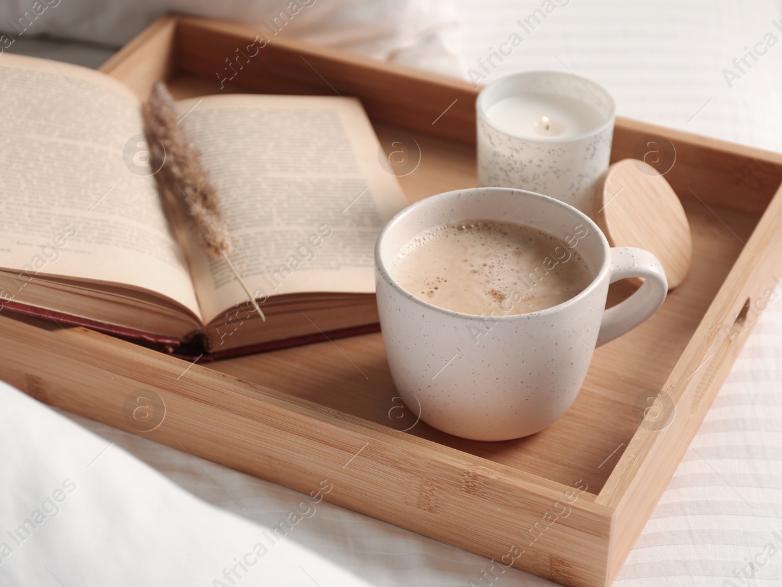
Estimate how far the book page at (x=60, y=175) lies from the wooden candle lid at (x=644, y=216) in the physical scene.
12.2in

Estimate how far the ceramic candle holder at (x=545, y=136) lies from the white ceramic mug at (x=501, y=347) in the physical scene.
7.1in

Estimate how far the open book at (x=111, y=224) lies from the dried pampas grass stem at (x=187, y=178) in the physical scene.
2.3in

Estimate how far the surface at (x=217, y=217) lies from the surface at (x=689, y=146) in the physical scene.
10.5in

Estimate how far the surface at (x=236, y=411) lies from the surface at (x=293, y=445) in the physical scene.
1.2in

